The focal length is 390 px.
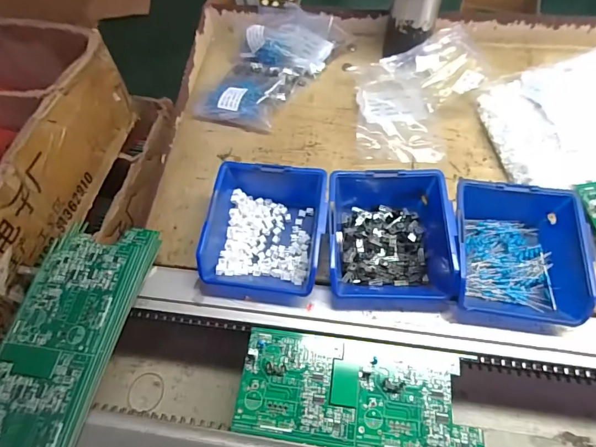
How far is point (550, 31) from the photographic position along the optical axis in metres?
0.552

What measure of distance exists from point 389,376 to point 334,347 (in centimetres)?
5.8

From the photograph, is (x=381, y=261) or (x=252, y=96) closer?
(x=381, y=261)

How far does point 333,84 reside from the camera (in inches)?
22.20

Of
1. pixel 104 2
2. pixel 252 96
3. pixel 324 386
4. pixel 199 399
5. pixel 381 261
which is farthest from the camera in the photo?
pixel 104 2

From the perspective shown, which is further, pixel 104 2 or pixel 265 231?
pixel 104 2

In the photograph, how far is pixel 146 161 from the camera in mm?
594

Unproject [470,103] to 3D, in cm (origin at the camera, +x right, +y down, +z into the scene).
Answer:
(22.8, -15.9, 52.2)

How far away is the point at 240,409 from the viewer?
1.189 ft

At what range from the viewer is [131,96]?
1.974 feet

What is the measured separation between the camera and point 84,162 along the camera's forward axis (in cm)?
51.4

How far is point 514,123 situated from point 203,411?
19.99 inches

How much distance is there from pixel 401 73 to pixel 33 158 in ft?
1.494

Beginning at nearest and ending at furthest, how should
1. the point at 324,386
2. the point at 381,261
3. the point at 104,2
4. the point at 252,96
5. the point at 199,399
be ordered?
the point at 324,386, the point at 381,261, the point at 199,399, the point at 252,96, the point at 104,2

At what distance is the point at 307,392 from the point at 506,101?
1.412 feet

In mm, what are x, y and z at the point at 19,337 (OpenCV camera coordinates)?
(-256, 105, 363)

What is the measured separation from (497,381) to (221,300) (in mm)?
333

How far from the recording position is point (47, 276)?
1.285 ft

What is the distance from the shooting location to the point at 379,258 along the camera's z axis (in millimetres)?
424

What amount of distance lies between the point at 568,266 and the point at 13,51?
0.756 m

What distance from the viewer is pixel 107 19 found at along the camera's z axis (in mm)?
1659

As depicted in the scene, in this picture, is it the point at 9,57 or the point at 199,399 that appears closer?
the point at 199,399

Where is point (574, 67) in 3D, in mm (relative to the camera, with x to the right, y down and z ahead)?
(346, -195, 494)
